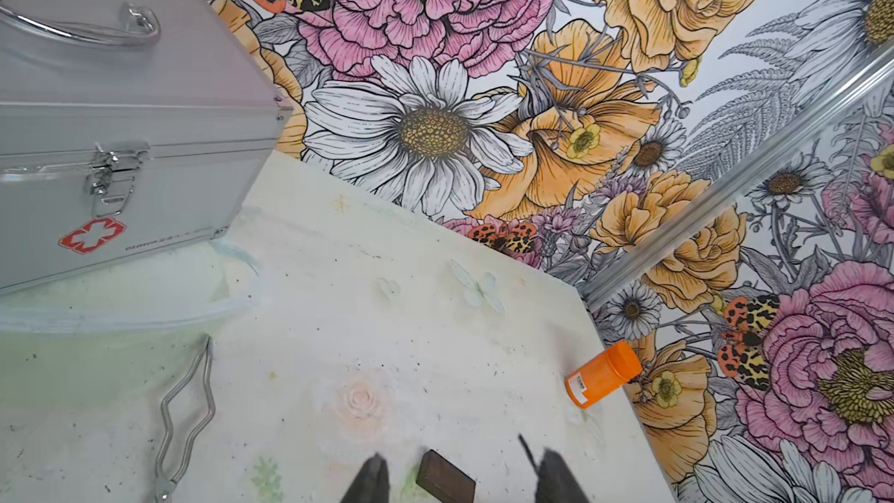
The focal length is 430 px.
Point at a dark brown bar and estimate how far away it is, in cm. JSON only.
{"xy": [439, 478], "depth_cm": 41.5}
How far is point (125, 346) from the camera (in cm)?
32.5
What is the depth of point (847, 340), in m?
0.668
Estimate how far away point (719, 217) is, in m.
0.868
